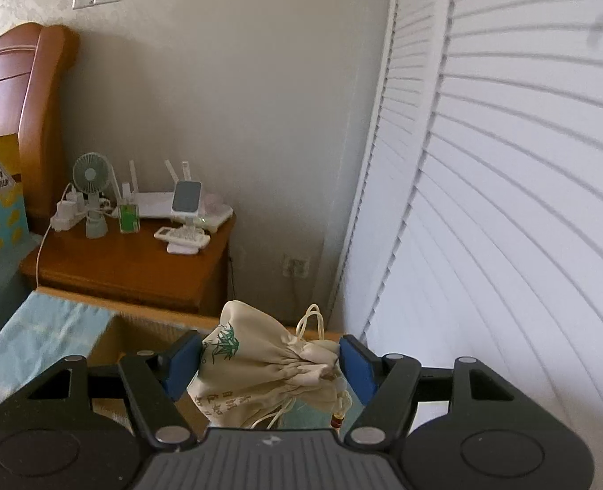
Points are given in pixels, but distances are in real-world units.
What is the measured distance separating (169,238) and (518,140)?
27.83 inches

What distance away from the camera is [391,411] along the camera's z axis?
0.209ft

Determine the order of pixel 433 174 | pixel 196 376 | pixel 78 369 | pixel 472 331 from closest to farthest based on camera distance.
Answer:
pixel 78 369 < pixel 196 376 < pixel 472 331 < pixel 433 174

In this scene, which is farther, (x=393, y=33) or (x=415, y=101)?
(x=393, y=33)

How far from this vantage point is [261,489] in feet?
0.134

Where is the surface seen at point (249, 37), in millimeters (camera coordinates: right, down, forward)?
(-123, -541, 732)

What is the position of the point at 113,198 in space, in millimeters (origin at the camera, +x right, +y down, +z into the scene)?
(-539, -143, 844)

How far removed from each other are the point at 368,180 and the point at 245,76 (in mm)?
420

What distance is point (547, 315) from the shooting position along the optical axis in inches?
6.12

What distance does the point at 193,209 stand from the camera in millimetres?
722

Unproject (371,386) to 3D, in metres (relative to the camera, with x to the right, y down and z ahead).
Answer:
(0.022, 0.043, 0.094)

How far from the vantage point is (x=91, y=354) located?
29.8cm

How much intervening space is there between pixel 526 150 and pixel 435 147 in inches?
6.62

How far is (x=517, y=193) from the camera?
200 millimetres

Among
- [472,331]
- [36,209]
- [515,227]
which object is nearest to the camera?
[515,227]

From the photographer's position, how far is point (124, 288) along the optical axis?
59.0 centimetres

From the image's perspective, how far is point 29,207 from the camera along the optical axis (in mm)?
697

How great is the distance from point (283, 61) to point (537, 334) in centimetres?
82.7

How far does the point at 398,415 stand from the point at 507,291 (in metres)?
0.189

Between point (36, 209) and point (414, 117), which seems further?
point (36, 209)

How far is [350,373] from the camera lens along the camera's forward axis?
0.375 ft

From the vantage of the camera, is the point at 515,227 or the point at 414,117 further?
the point at 414,117

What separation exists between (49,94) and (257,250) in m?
0.793
